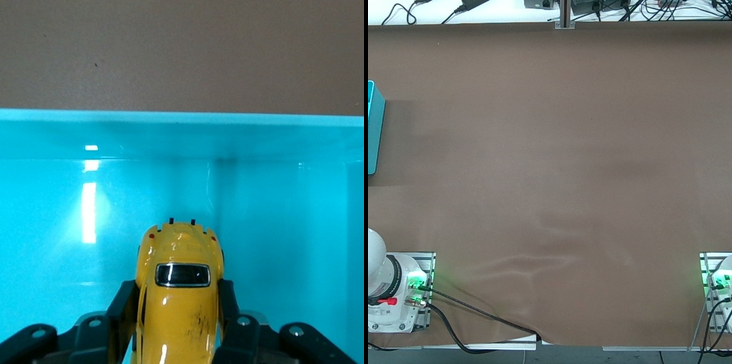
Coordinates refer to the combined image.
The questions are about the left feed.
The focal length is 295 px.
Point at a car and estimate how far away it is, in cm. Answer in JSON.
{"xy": [177, 295], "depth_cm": 13.7}
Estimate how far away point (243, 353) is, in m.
0.09
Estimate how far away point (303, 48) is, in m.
0.22
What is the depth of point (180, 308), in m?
0.14
